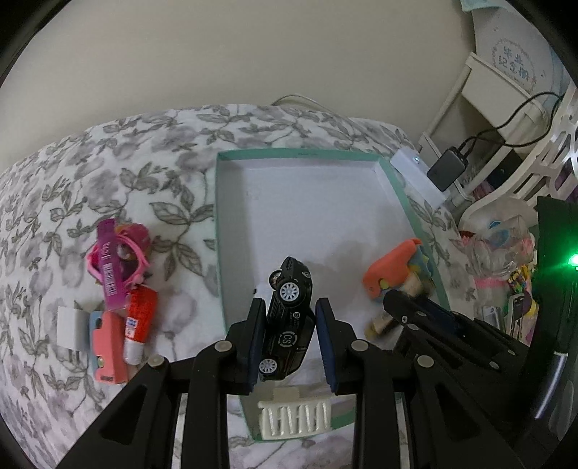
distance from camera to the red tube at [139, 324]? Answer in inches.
6.0
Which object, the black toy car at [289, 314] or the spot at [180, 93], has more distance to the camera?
spot at [180, 93]
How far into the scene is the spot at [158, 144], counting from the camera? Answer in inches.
10.6
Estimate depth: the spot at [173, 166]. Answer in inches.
10.0
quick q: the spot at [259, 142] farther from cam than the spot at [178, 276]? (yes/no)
Yes
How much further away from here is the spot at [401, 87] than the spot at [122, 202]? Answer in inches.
4.8
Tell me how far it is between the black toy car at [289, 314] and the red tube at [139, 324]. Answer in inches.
5.6
